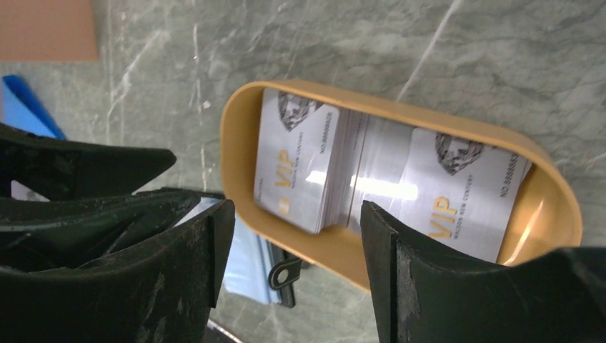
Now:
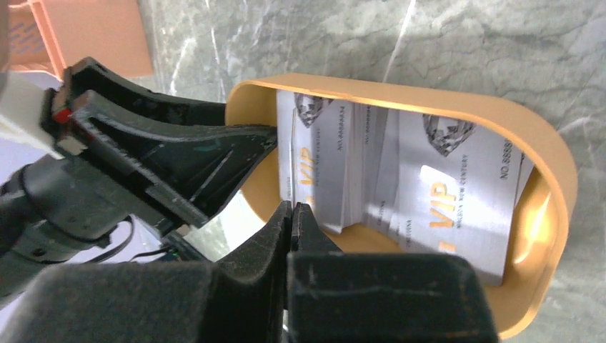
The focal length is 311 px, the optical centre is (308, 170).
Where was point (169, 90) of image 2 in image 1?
[119, 82]
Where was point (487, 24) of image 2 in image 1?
[497, 74]
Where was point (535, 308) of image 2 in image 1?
hidden
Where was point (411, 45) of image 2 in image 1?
[425, 80]
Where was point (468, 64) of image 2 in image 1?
[476, 104]
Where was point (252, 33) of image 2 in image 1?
[248, 40]
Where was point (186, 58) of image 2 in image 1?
[152, 51]
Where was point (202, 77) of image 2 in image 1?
[172, 75]
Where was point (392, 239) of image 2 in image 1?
hidden
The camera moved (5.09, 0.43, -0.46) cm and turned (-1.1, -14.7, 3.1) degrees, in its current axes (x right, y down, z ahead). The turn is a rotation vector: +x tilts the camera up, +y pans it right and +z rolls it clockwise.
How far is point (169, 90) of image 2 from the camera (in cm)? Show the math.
Match in image 1: (119, 82)
Lens distortion: small
With the camera's turn undone = (119, 82) rotated by (1.1, 14.7, -3.1) degrees = (211, 93)
Disparity in x = 211 - 169 = 42 px
Pixels from centre = 211 - 308 = -97 px
Depth = (focal length · move right - pixels from centre · move ahead) / disparity = (311 · 5.09 - (-97) · (-0.46)) / 42 = (1582.99 - 44.62) / 42 = 1538.37 / 42 = 36.6 cm
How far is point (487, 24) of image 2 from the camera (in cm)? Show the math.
Match in image 1: (497, 74)
Lens distortion: small
With the camera's turn undone = (497, 74) rotated by (1.1, 14.7, -3.1) degrees = (624, 30)
Disparity in x = 624 - 487 = 137 px
Pixels from centre = 624 - 308 = 316 px
Depth = (focal length · move right - pixels from centre · move ahead) / disparity = (311 · 5.09 - 316 · (-0.46)) / 137 = (1582.99 - (-145.36)) / 137 = 1728.35 / 137 = 12.6 cm
